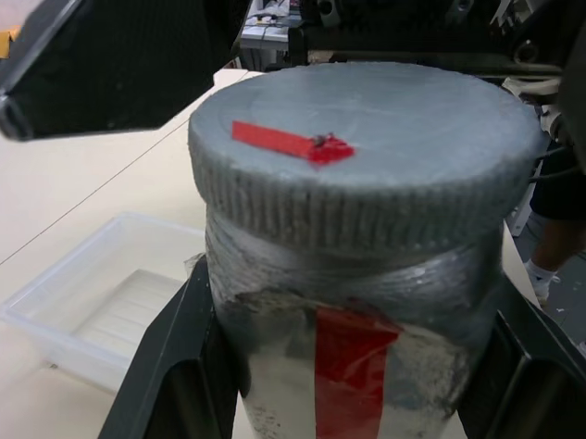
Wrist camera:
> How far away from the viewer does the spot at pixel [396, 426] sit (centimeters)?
6.5
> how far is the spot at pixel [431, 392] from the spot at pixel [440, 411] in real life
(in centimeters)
0.8
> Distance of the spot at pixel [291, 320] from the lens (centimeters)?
5.6
